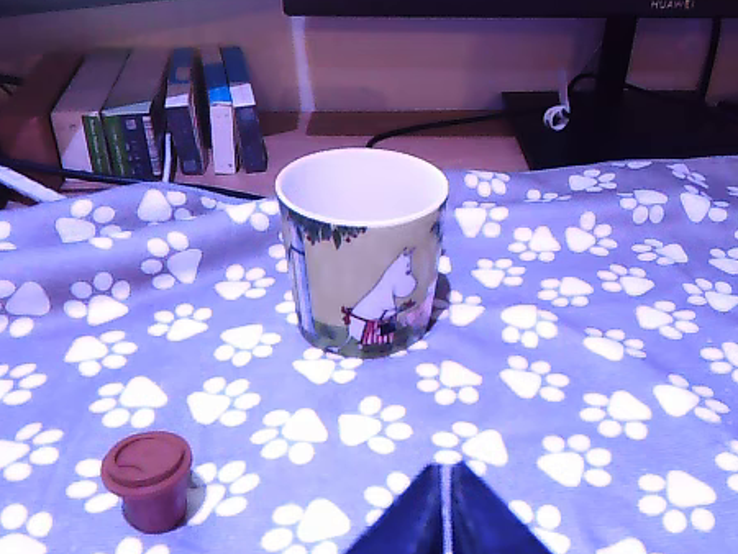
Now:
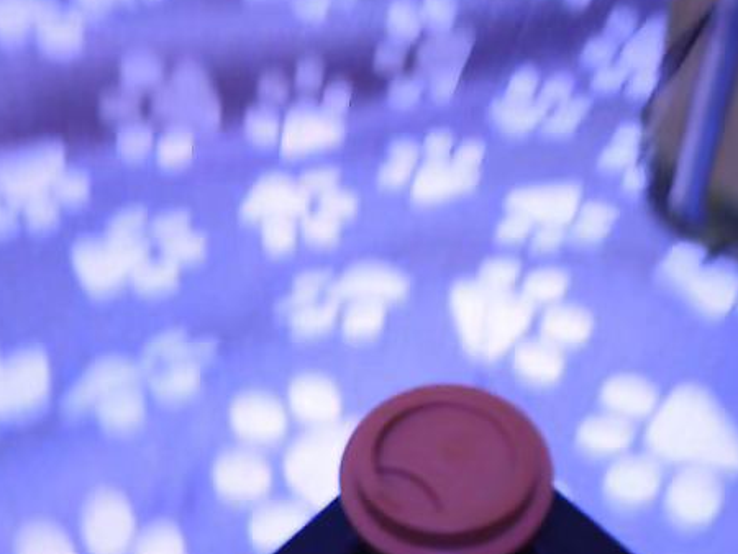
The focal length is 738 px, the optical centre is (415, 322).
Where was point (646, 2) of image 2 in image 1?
hidden
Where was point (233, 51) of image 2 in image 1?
[54, 264]
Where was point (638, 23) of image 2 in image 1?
hidden
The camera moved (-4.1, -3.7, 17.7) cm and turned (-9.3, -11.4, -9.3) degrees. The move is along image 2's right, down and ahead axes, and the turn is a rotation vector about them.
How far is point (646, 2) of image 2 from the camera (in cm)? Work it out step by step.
Same point in image 1: hidden, so can't triangulate
Depth: about 24.9 cm
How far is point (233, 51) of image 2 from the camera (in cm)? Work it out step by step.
Same point in image 1: (54, 264)
Lens distortion: small
Without the rotation = (54, 264) rotated by (9.3, 11.4, 9.3) degrees = (236, 105)
Disparity in y = 105 - 51 = 54 px
Pixels from centre = 105 - 322 = -217 px
Depth = (focal length * move down - pixels from centre * move ahead) / disparity = (738 * (-3.7) - (-217) * 17.7) / 54 = (-2730.6 - (-3840.9)) / 54 = 1110.3 / 54 = 20.6 cm
